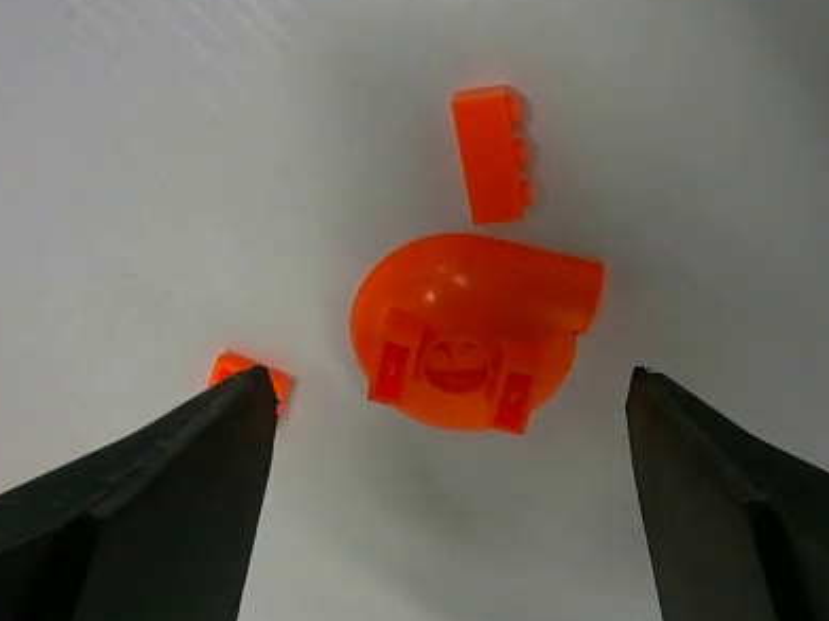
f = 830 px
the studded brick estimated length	1.0 inches.
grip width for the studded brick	0.5 inches.
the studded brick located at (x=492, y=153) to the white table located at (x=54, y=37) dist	3.3 inches.
